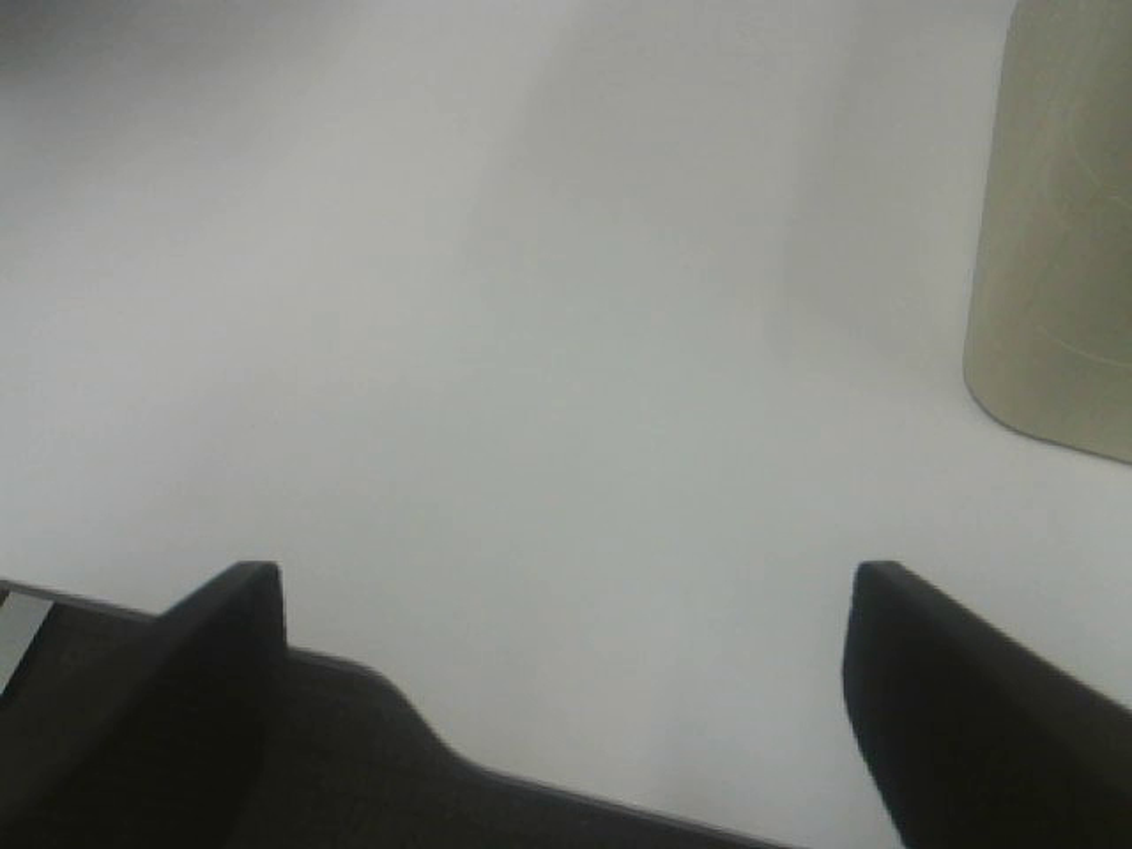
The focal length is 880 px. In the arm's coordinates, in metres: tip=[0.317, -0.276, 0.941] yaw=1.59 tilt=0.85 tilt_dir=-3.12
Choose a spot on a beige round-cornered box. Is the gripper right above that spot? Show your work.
Beige round-cornered box: at (1062, 230)
Where the gripper would land: (556, 773)
Error right in the picture ≈ 0.174 m
Error up in the picture ≈ 0.163 m
Picture right, in the arm's axes = (cos(yaw), sin(yaw)) = (cos(1.59), sin(1.59)) = (-0.019, 1.000)
Picture up, in the arm's axes = (-sin(yaw), cos(yaw)) = (-1.000, -0.019)
Move = error right × picture right + error up × picture up = 0.174 × (-0.019, 1.000) + 0.163 × (-1.000, -0.019) = (-0.166, 0.171) m
Target = tip + move = (0.317, -0.276) + (-0.166, 0.171) = (0.151, -0.105) m
Length of the move = √((-0.166)² + 0.171²) = 0.238 m
Lined up (within 0.02 m)? 0.238 ≥ 0.02, so no
